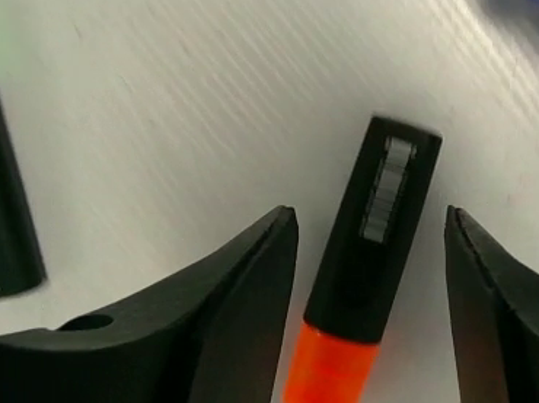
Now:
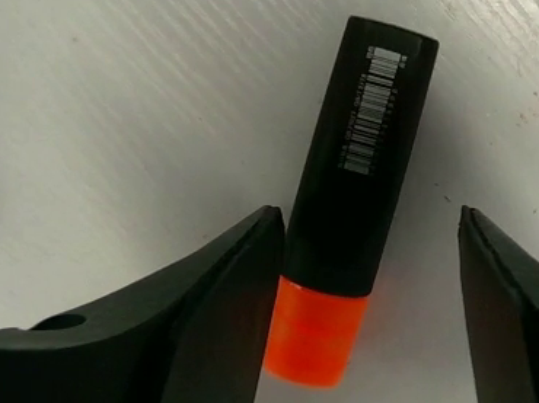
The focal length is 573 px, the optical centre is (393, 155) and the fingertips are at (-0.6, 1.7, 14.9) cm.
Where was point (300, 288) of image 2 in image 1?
[319, 333]
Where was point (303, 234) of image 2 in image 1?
[325, 289]
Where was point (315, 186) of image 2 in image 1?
[338, 251]
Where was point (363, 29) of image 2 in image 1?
[383, 127]
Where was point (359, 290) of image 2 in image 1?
[370, 337]
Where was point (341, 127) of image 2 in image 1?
[362, 203]
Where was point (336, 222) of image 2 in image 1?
[354, 280]
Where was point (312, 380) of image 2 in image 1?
out of view
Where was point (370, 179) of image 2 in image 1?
[384, 246]
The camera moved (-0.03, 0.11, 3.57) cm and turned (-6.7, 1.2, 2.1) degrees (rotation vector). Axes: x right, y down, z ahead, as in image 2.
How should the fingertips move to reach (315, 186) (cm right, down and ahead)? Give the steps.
Same point in image 1: (338, 251)
Lens distortion: small
Corrected for the turn = (338, 251) rotated by (6.7, -1.2, -2.1) degrees = (329, 185)
Shift in x = 329 - 315 = 14 px
Pixels from centre = 329 - 393 = -64 px
Depth = (focal length · move right - pixels from centre · move ahead) / shift = (573 · (-0.03) - (-64) · 3.57) / 14 = (-17.19 - (-228.48)) / 14 = 211.29 / 14 = 15.1 cm
Right of the camera = (x - centre x) · depth / focal length = (315 - 393) · 15.1 / 573 = -2.1 cm
Down from the camera = (y - centre y) · depth / focal length = (186 - 155) · 15.1 / 573 = 0.8 cm
From the fingertips = (right, down, depth) - fingertips = (-2.1, 0.8, 15.1) - (-0.6, 1.7, 14.9) = (-1.5, -0.9, 0.2) cm
If I closed now, would that point be between the fingertips? maybe
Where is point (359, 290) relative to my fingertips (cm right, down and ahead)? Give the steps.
Same point in image 1: (370, 337)
Lens distortion: small
Corrected for the turn = (370, 337) rotated by (6.7, -1.2, -2.1) degrees = (364, 267)
Shift in y = 267 - 290 = -23 px
Pixels from centre = 267 - 155 = 112 px
Depth = (focal length · move down - pixels from centre · move ahead) / shift = (573 · 0.11 - 112 · 3.57) / (-23) = (63.03 - 399.84) / (-23) = -336.81 / (-23) = 14.6 cm
Right of the camera = (x - centre x) · depth / focal length = (359 - 393) · 14.6 / 573 = -0.9 cm
Down from the camera = (y - centre y) · depth / focal length = (290 - 155) · 14.6 / 573 = 3.4 cm
From the fingertips = (right, down, depth) - fingertips = (-0.9, 3.4, 14.6) - (-0.6, 1.7, 14.9) = (-0.3, 1.7, -0.3) cm
If I closed now, would that point be between the fingertips? yes
